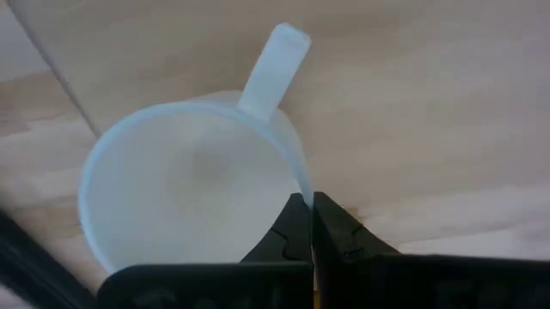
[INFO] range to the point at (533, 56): 18.3cm.
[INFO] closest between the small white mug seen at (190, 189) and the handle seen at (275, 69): The handle.
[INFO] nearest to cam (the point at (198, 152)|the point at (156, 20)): The point at (198, 152).
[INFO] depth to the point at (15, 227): 31.0cm.
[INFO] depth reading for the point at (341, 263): 6.1cm.
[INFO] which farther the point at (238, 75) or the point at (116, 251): The point at (238, 75).
